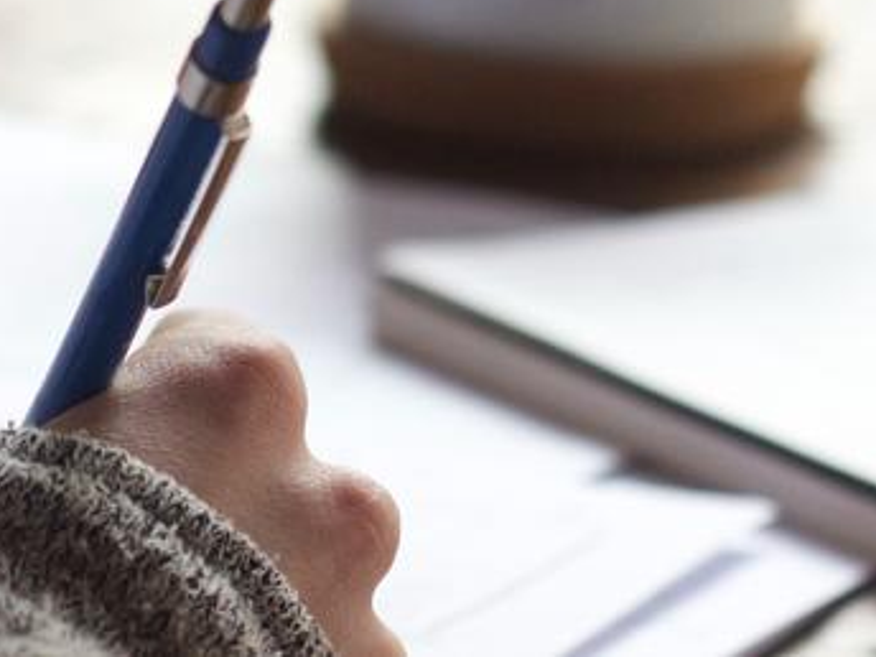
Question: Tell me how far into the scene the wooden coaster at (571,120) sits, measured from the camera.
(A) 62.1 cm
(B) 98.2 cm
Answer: B

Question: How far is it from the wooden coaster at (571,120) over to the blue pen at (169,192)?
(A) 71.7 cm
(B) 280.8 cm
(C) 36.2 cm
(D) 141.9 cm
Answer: C

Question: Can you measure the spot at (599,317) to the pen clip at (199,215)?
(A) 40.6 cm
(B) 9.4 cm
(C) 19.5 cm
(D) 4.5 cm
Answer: C

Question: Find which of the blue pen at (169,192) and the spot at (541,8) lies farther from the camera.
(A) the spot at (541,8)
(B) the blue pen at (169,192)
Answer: A

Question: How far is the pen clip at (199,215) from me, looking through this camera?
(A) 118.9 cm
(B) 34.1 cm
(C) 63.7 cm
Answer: C

